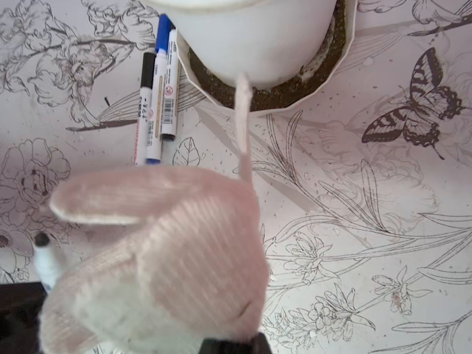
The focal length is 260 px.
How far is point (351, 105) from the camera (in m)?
0.238
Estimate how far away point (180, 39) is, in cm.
25.8
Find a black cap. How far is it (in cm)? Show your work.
Position in the image: (147, 70)
Edge pixels: (146, 87), (149, 52)
Span in pixels = √((149 - 146)² + (87 - 52)²) = 35 px
Physical span ≈ 3.4 cm
Depth = focal length · physical span / span in pixels = 260 · 3.4 / 35 = 25.3 cm
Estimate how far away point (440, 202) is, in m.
0.221
